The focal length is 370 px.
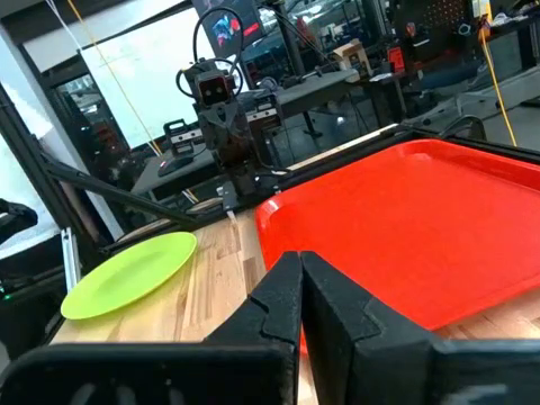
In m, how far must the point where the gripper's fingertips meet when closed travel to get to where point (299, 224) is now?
0.491

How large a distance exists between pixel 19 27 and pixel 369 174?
11.793 feet

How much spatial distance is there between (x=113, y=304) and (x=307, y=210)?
34.8 centimetres

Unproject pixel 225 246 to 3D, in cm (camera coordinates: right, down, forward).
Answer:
(-7.6, 7.6, 62.5)

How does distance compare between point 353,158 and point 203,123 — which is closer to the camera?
point 203,123

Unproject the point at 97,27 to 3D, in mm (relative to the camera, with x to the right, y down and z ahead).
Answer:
(-1383, -1401, 2900)

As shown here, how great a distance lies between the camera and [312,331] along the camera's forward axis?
3.43 inches

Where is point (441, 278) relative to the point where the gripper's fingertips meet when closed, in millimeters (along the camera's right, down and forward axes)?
(157, 55, 246)

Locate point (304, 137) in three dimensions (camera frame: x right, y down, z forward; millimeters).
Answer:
(316, -594, 3367)

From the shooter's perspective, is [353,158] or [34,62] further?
[34,62]

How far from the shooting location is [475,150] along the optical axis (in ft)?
1.828

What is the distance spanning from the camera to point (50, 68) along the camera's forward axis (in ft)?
10.460

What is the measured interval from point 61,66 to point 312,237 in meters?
3.522

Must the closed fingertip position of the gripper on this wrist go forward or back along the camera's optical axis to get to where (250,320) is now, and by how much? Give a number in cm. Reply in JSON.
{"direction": "back", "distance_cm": 4.4}

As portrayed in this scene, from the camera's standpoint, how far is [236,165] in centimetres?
74.9

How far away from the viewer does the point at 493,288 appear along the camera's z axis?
320mm

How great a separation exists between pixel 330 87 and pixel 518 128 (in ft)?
8.391

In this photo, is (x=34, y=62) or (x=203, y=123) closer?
(x=203, y=123)

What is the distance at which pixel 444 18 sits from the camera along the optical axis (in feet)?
7.391

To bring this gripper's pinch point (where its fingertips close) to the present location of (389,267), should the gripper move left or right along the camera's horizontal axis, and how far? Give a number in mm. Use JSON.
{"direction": "right", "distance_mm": 122}

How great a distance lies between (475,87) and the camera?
329.9cm

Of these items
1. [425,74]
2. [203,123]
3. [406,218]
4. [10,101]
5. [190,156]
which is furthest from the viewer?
[425,74]

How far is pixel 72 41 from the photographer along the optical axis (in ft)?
10.237

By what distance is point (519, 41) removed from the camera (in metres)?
3.519

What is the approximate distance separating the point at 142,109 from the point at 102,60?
480 millimetres

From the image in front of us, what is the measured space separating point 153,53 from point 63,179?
2605mm

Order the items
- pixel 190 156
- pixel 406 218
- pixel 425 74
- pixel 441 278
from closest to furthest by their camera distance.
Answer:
1. pixel 441 278
2. pixel 406 218
3. pixel 190 156
4. pixel 425 74
